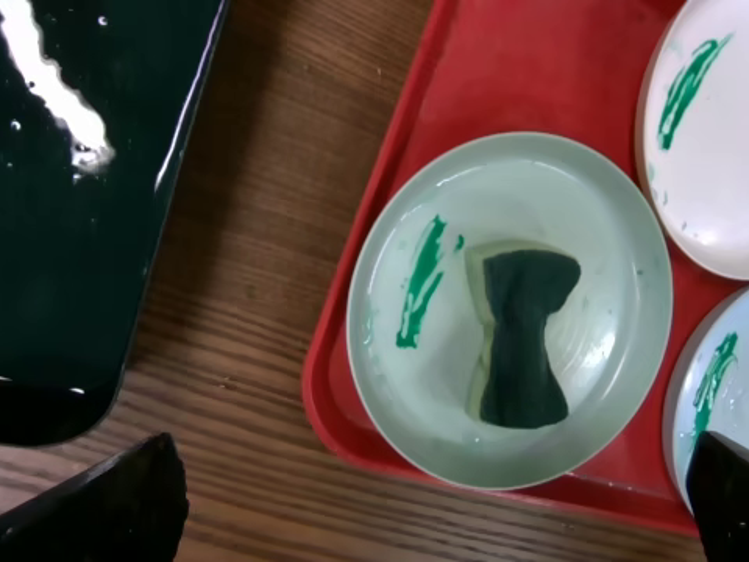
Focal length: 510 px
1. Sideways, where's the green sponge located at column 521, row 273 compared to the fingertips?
41 millimetres right
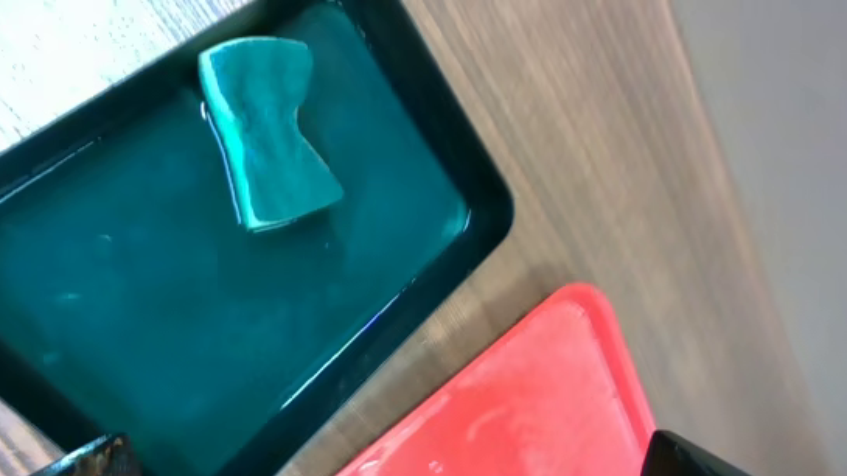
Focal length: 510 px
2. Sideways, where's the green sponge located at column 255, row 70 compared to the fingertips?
65 millimetres left
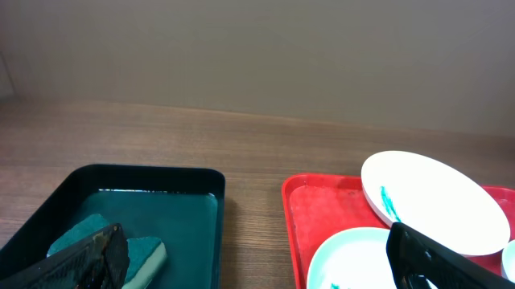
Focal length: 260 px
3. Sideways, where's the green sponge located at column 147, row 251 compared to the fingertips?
102 millimetres left
